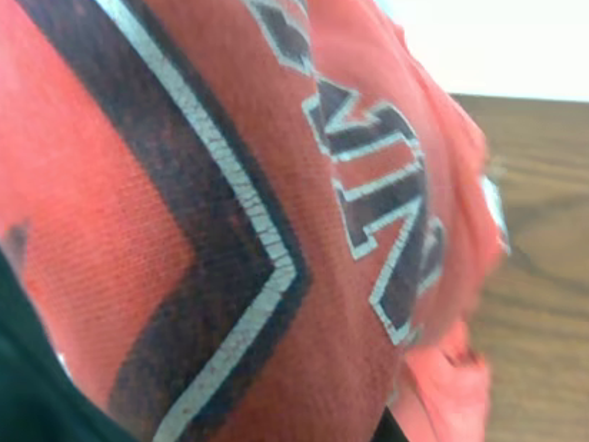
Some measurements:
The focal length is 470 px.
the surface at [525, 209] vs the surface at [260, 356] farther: surface at [525, 209]
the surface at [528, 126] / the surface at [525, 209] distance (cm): 5.9
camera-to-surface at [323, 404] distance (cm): 6.4
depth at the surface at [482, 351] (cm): 27.2
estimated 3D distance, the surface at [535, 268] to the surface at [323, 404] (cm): 26.3
